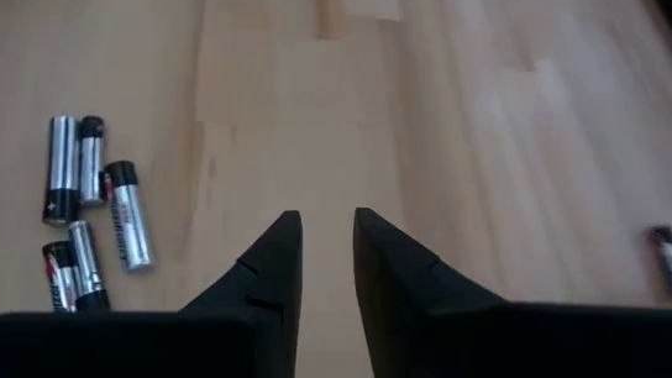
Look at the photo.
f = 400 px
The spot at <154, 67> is 0mm above the table.
